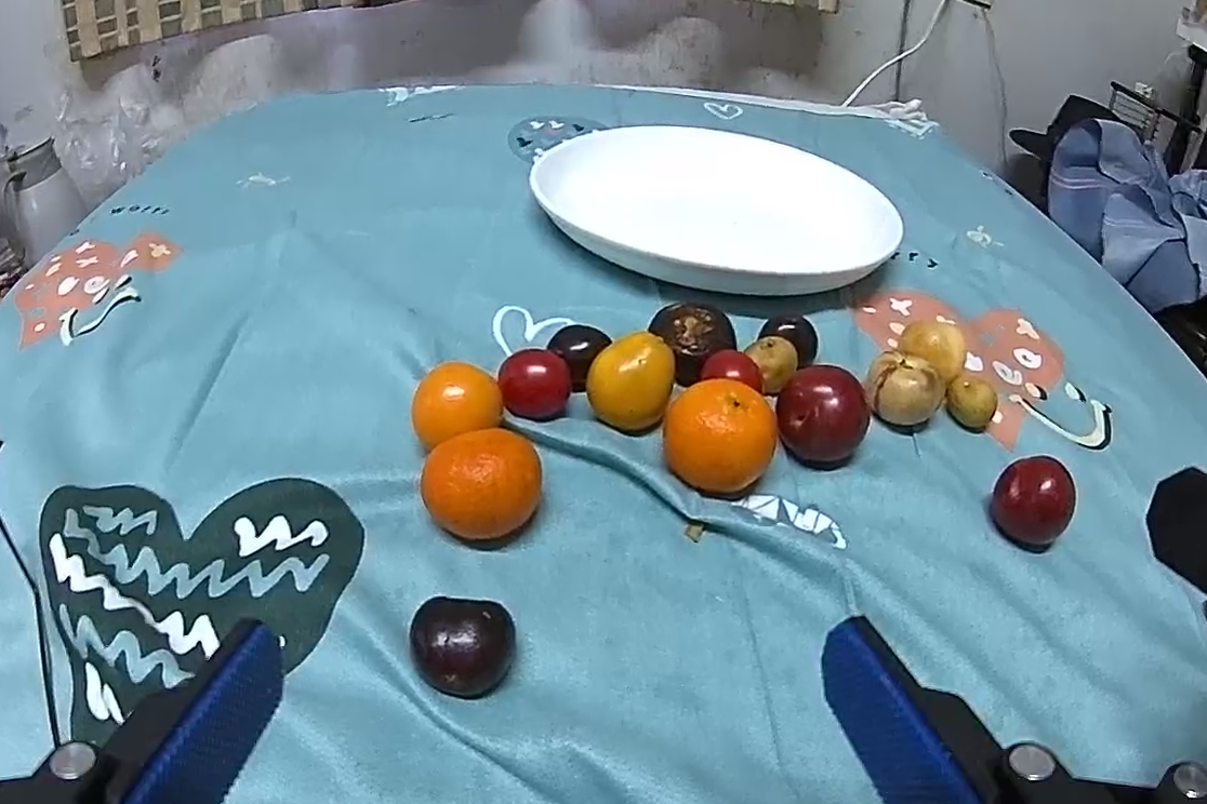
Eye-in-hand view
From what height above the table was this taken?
It's 0.19 m up.
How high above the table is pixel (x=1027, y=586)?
It's 0.00 m up.
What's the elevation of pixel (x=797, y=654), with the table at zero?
It's 0.00 m up.
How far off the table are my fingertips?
I'd estimate 0.08 m.
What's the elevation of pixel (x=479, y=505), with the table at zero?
It's 0.02 m up.
